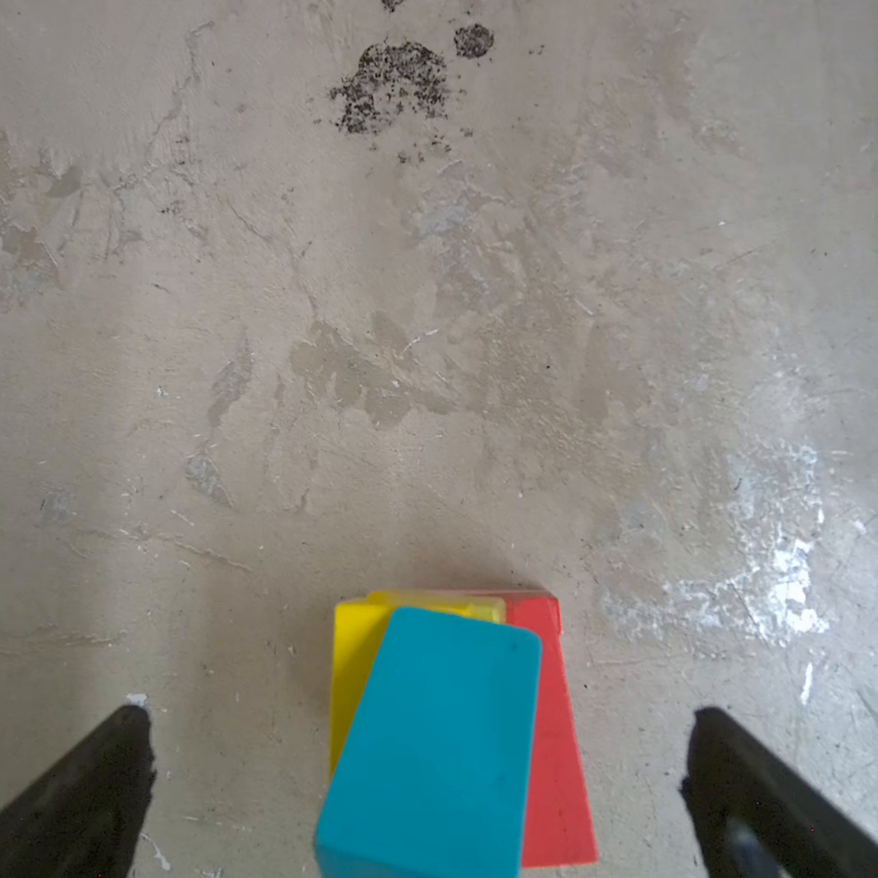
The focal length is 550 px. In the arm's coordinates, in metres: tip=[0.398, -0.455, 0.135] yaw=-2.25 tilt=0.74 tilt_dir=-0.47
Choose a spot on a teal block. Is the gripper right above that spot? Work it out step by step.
Teal block: at (435, 763)
Where the gripper would land: (414, 749)
Gap right in the image ≈ 0.005 m
Gap up in the image ≈ -0.001 m
Image right, in the arm's axes = (cos(yaw), sin(yaw)) = (cos(-2.25), sin(-2.25)) = (-0.628, -0.778)
Image up, in the arm's axes = (-sin(yaw), cos(yaw)) = (0.778, -0.628)
Move = gap right × image right + gap up × image up = 0.005 × (-0.628, -0.778) + (-0.001) × (0.778, -0.628) = (-0.004, -0.003) m
Target = tip + move = (0.398, -0.455) + (-0.004, -0.003) = (0.394, -0.458) m
Length of the move = √((-0.004)² + (-0.003)²) = 0.005 m
Lined up (within 0.02 m)? 0.005 < 0.02, so yes
